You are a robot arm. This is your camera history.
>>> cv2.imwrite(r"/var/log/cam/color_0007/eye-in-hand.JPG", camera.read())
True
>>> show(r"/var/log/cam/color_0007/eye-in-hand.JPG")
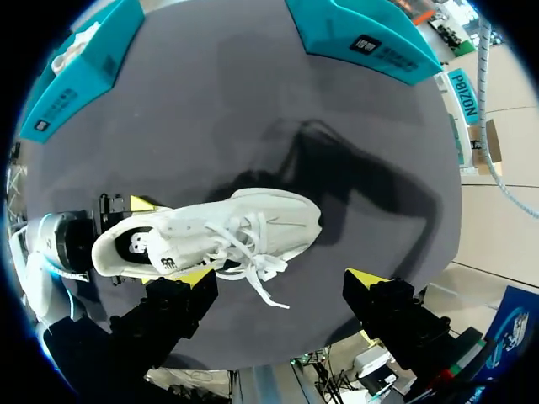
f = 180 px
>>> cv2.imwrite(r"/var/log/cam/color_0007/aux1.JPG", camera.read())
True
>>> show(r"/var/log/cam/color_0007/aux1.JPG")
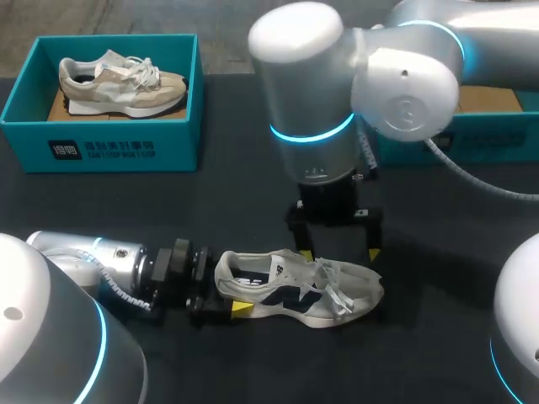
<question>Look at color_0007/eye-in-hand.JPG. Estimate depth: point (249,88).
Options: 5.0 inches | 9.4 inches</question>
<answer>9.4 inches</answer>
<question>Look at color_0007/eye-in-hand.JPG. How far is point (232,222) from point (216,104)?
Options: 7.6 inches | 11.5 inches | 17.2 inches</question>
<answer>7.6 inches</answer>
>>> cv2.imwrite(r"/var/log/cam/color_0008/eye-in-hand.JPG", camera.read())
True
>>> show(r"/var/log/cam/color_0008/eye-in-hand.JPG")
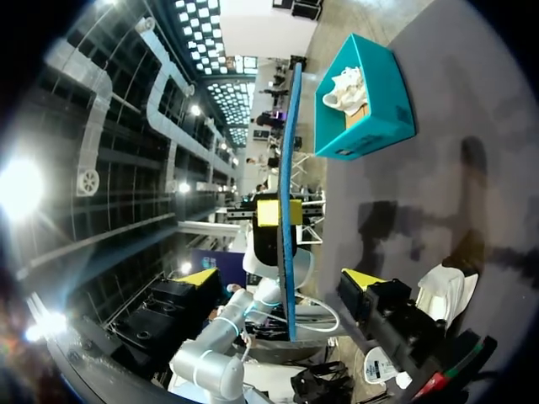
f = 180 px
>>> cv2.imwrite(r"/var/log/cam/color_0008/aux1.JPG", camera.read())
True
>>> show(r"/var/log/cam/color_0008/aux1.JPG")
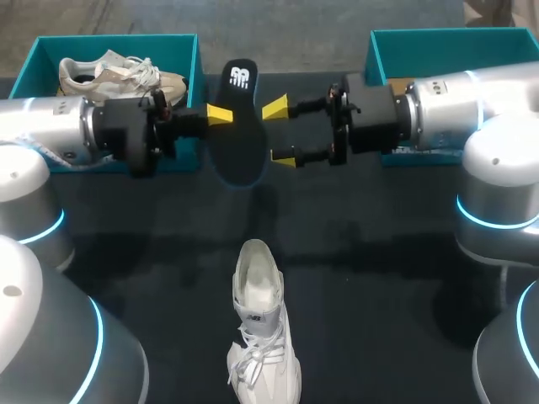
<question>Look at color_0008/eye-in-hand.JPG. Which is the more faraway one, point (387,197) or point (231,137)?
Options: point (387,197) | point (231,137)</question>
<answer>point (231,137)</answer>
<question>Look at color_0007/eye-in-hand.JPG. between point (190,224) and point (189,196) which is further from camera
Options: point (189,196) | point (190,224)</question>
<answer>point (189,196)</answer>
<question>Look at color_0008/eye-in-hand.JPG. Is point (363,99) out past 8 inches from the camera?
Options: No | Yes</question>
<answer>Yes</answer>
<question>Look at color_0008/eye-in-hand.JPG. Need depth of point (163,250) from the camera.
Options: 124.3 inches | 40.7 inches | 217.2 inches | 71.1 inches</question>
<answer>217.2 inches</answer>
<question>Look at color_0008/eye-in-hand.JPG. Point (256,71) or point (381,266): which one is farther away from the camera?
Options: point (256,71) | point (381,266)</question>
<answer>point (256,71)</answer>
